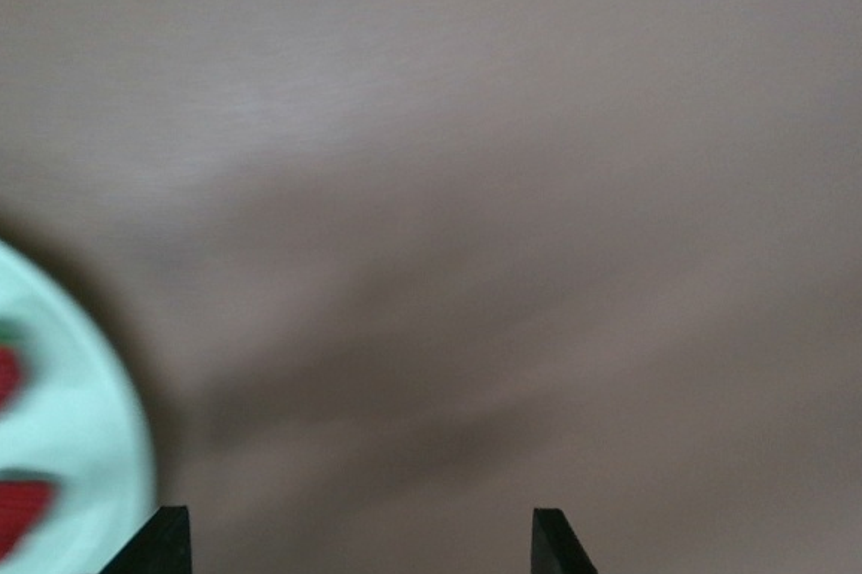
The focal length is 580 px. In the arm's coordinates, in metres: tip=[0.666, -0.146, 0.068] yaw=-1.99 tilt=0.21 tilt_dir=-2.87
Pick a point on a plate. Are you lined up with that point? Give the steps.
Plate: pixel (97, 430)
Spot straight below the gripper: (349, 409)
Gap right in the picture ≈ -0.095 m
Gap up in the picture ≈ 0.004 m
Picture right, in the arm's axes = (cos(yaw), sin(yaw)) = (cos(-1.99), sin(-1.99)) = (-0.407, -0.913)
Picture up, in the arm's axes = (-sin(yaw), cos(yaw)) = (0.913, -0.407)
Move = gap right * picture right + gap up * picture up = -0.095 * (-0.407, -0.913) + 0.004 * (0.913, -0.407) = (0.042, 0.085) m
Target = tip + move = (0.666, -0.146) + (0.042, 0.085) = (0.708, -0.061) m
Distance to move = sqrt(0.042^2 + 0.085^2) = 0.095 m
Lined up (within 0.02 m)? 0.095 >= 0.02, so no
